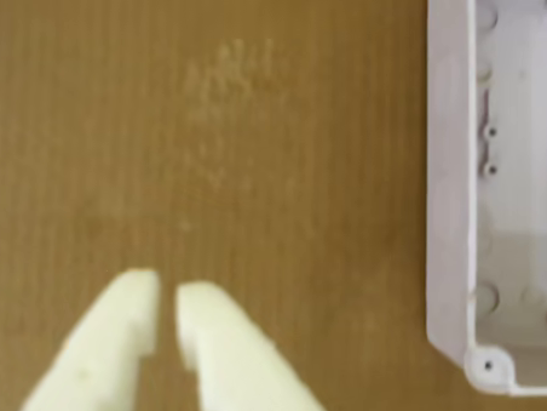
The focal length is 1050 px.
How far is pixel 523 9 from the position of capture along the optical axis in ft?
0.887

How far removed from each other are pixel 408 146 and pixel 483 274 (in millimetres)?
38

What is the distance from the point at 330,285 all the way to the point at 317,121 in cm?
4.3

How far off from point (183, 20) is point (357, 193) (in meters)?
0.064

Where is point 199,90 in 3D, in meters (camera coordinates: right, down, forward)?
(-0.019, -0.030, 0.267)

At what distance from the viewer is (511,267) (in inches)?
10.40

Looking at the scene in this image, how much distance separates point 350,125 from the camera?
0.882ft

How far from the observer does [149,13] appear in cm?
26.8

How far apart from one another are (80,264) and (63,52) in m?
0.054

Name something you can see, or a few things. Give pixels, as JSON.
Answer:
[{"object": "box", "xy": [453, 126]}]

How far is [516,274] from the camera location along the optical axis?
264 millimetres

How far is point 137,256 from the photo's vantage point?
263 millimetres

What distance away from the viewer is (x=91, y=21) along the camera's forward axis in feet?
0.873

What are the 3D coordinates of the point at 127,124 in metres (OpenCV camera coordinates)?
(-0.037, -0.021, 0.265)

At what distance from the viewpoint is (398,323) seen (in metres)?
0.267
